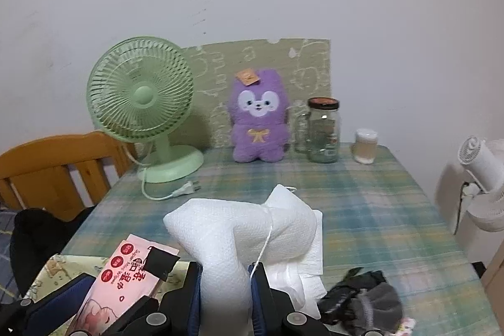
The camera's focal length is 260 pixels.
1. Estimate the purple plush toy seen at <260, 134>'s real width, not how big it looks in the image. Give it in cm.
Around 12.5 cm across.
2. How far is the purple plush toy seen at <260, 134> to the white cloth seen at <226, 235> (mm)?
The distance is about 478 mm.
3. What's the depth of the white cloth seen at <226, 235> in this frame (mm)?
I'd estimate 106 mm.
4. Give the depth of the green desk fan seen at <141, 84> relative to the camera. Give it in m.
0.409 m or so.
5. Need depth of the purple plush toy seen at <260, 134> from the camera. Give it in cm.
Approximately 54.5 cm.
